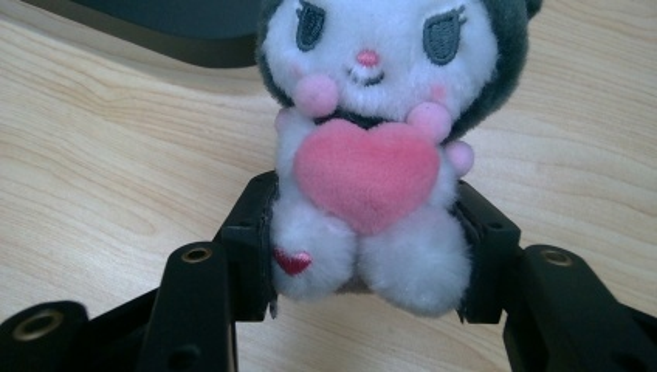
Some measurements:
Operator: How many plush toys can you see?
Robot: There is one plush toy in view.
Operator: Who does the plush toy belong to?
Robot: I can't tell from the photo who owns the plush toy.
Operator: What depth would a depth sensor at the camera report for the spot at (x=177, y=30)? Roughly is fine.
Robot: 17 cm
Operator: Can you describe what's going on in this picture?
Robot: A small plush character with a white face and a dark hood is positioned between two black gripper fingers, with a pink heart on its front. Below it is a light wood-grain surface, and part of a dark object with a rounded edge shows at the top left.
